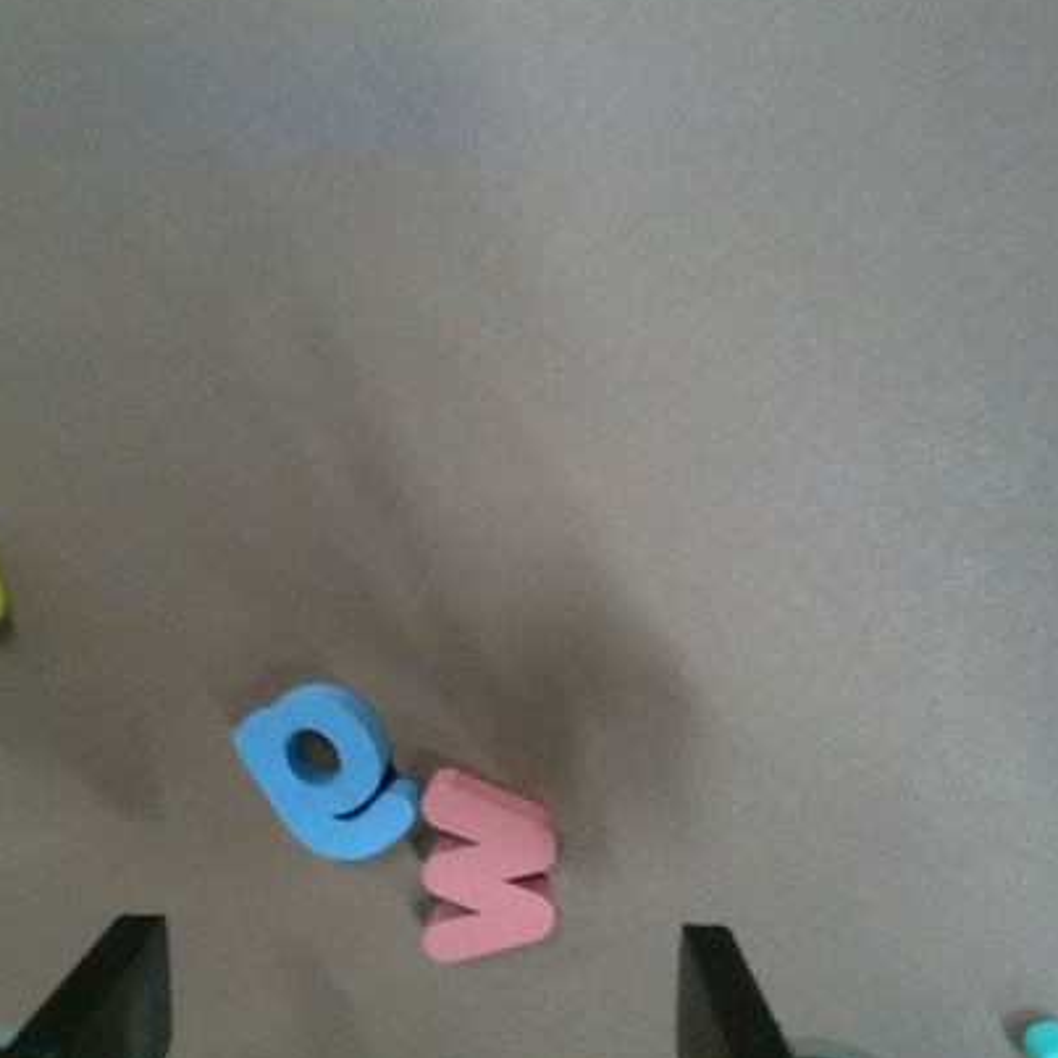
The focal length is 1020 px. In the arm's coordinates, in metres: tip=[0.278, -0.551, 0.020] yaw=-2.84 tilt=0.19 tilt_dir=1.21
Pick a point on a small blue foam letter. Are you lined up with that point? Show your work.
Small blue foam letter: at (350, 807)
Going straight down, the gripper lands at: (447, 910)
Error right in the picture ≈ -0.017 m
Error up in the picture ≈ 0.020 m
Picture right, in the arm's axes = (cos(yaw), sin(yaw)) = (cos(-2.84), sin(-2.84)) = (-0.955, -0.297)
Picture up, in the arm's axes = (-sin(yaw), cos(yaw)) = (0.297, -0.955)
Move = error right * picture right + error up * picture up = -0.017 * (-0.955, -0.297) + 0.020 * (0.297, -0.955) = (0.022, -0.014) m
New position = tip + move = (0.278, -0.551) + (0.022, -0.014) = (0.300, -0.565) m
Distance to move = sqrt(0.022^2 + (-0.014)^2) = 0.026 m
Lined up (within 0.02 m)? 0.026 >= 0.02, so no
